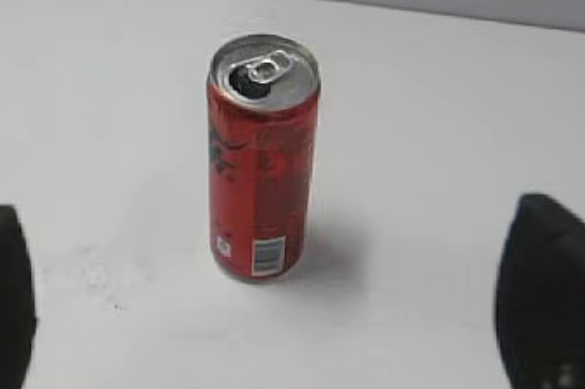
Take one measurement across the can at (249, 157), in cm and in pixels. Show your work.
Physical size ≈ 5.0 cm
Opposite edges: (210, 157), (311, 157)
Apparent size = 311 − 210 = 101 px
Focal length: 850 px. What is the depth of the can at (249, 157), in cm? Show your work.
Depth = focal length × physical size / apparent size = 850 × 5.0 / 101 = 42.1 cm
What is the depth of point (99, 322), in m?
0.454
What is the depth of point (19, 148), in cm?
54.4
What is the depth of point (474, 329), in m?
0.458
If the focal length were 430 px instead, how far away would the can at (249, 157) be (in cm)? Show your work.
Depth = focal length × physical size / apparent size = 430 × 5.0 / 101 = 21.3 cm
